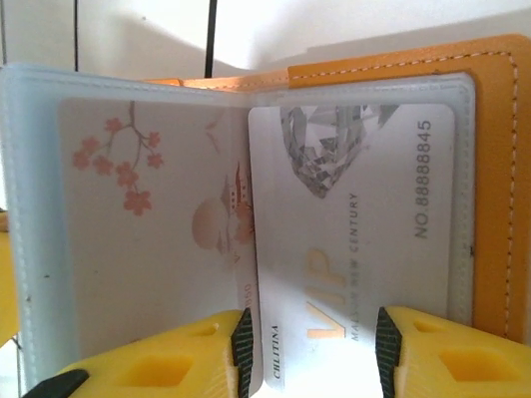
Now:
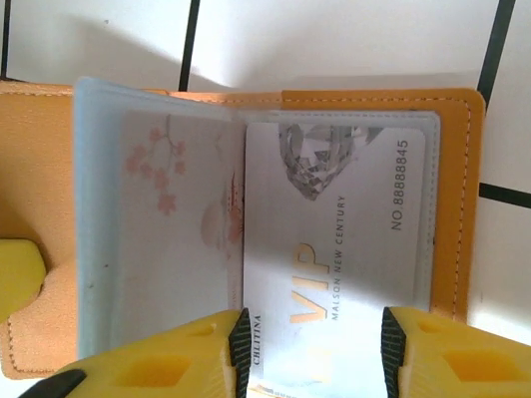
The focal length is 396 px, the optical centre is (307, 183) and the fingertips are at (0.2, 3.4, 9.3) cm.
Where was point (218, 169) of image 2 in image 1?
[213, 161]
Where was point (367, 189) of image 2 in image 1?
[383, 184]
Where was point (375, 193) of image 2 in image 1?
[393, 189]
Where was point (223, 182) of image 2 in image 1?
[222, 175]
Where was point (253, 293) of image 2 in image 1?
[267, 303]
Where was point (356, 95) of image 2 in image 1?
[369, 62]
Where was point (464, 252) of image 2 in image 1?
[517, 269]
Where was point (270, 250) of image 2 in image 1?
[281, 256]
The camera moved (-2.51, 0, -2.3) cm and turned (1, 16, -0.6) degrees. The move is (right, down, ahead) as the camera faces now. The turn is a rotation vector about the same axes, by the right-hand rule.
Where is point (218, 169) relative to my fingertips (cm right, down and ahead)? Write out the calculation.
Match in image 1: (213, 161)
Lens distortion: small
Without the rotation = (213, 161) rotated by (-1, -16, 0.6) degrees = (85, 164)
Shift in x = 85 − 218 = -133 px
Pixels from centre = 85 − 307 = -222 px
Depth = (focal length × move right − pixels from centre × move ahead) / shift = (396 × (-2.51) − (-222) × (-2.3)) / (-133) = (-993.96 − 510.6) / (-133) = -1504.56 / (-133) = 11.3 cm
Right of the camera = (x − centre x) × depth / focal length = (218 − 307) × 11.3 / 396 = -2.5 cm
Down from the camera = (y − centre y) × depth / focal length = (169 − 183) × 11.3 / 396 = -0.4 cm
From the fingertips = (right, down, depth) − fingertips = (-2.5, -0.4, 11.3) − (0.2, 3.4, 9.3) = (-2.7, -3.8, 2.0) cm
If I closed now, would that point be between the fingertips? no
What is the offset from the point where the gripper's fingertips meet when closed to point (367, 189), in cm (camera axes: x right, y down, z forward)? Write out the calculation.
Match in image 1: (383, 184)
Lens distortion: small
Without the rotation = (383, 184) rotated by (-1, -16, 0.6) degrees = (271, 191)
Shift in x = 271 − 367 = -96 px
Pixels from centre = 271 − 307 = -36 px
Depth = (focal length × move right − pixels from centre × move ahead) / shift = (396 × (-2.51) − (-36) × (-2.3)) / (-96) = (-993.96 − 82.8) / (-96) = -1076.76 / (-96) = 11.2 cm
Right of the camera = (x − centre x) × depth / focal length = (367 − 307) × 11.2 / 396 = 1.7 cm
Down from the camera = (y − centre y) × depth / focal length = (189 − 183) × 11.2 / 396 = 0.2 cm
From the fingertips = (right, down, depth) − fingertips = (1.7, 0.2, 11.2) − (0.2, 3.4, 9.3) = (1.5, -3.2, 1.9) cm
If I closed now, would that point be between the fingertips? no
